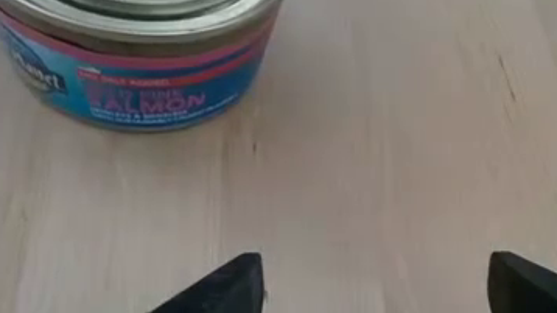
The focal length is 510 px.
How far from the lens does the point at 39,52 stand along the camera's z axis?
132 millimetres

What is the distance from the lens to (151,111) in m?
0.147

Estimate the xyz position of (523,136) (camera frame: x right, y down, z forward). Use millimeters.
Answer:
(95, -8, 189)

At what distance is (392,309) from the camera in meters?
0.141

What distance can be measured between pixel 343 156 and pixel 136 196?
0.065m

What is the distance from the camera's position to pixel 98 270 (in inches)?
5.20

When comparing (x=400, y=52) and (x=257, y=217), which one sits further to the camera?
(x=400, y=52)

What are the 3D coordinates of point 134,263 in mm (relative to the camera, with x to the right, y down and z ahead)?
(-37, 28, 135)

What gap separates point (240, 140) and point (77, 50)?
54 mm

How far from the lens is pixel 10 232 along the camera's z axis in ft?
0.437

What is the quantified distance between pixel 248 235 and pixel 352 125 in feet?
0.184

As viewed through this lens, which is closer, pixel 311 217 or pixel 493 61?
pixel 311 217

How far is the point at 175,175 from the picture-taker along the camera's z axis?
0.496 feet

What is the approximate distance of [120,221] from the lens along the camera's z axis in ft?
0.460

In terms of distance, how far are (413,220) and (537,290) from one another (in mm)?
79

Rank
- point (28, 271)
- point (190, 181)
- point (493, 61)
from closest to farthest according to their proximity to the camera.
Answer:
1. point (28, 271)
2. point (190, 181)
3. point (493, 61)

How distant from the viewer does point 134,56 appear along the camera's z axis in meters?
0.129

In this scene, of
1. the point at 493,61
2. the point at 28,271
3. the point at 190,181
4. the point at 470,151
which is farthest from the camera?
the point at 493,61

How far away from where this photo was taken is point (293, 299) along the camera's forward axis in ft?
0.450

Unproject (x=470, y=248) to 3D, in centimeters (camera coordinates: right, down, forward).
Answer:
(6.2, 3.0, 15.7)

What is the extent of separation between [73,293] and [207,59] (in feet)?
0.223

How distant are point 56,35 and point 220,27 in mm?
38

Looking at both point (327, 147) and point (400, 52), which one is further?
point (400, 52)
